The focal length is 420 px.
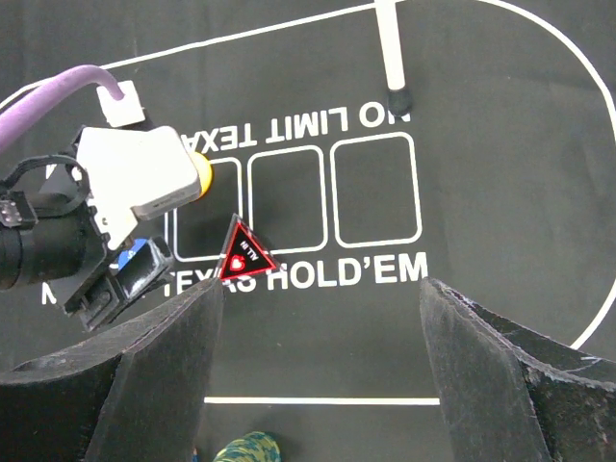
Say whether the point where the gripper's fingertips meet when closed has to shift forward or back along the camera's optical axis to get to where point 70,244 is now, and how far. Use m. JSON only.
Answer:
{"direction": "forward", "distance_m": 0.115}

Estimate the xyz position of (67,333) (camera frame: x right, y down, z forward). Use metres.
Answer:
(-0.240, 0.103, 0.422)

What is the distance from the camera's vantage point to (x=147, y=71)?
17.36 inches

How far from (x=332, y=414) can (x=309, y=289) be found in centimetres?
10.3

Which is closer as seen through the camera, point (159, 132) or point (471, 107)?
point (159, 132)

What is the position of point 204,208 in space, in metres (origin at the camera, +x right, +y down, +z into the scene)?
(-0.097, -0.021, 0.397)

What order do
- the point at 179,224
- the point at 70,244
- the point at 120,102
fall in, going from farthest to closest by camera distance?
1. the point at 179,224
2. the point at 70,244
3. the point at 120,102

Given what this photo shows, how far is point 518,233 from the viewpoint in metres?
0.32

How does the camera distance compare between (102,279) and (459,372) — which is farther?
(102,279)

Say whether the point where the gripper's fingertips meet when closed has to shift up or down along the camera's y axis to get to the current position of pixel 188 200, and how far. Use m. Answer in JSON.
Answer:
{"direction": "up", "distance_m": 0.046}

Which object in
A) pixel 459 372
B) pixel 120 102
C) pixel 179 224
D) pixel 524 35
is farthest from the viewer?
pixel 179 224

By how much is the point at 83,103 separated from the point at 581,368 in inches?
20.21

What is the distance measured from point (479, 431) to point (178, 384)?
74mm

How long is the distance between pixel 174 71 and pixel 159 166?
0.24 metres

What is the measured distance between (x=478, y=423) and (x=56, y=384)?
8.5 cm

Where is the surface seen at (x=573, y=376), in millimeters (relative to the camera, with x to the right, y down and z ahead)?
(43, 24, 65)

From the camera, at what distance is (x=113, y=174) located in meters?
0.24

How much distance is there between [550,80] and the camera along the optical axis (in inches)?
12.78

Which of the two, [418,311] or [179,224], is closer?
[418,311]

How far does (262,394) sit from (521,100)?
32.3 centimetres

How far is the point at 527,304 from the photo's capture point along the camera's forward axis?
306 mm

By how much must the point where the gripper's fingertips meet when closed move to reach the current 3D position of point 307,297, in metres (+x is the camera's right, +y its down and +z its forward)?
(-0.003, 0.029, 0.208)

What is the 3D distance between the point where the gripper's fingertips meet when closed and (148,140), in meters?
0.15

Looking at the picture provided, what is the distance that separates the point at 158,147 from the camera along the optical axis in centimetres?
23.9

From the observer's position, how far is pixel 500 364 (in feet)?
0.27

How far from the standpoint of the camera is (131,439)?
8.1cm

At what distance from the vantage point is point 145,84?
1.441ft
